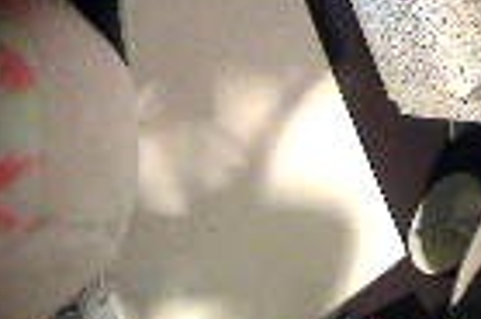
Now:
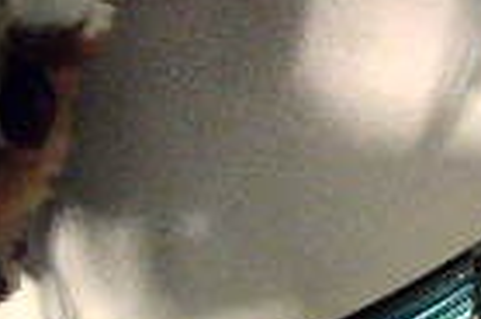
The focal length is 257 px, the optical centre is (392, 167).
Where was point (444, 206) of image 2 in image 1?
[267, 315]
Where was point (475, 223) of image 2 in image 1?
[299, 316]
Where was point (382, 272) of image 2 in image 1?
out of view
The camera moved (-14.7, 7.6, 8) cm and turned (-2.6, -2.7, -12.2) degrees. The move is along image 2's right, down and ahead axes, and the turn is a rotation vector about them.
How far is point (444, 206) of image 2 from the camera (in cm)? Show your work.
In image 1: (267, 315)
Lens distortion: too large to triangulate
Estimated depth ≈ 11.9 cm
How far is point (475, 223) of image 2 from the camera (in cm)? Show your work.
In image 1: (299, 316)
Lens distortion: too large to triangulate
Estimated depth ≈ 13.6 cm
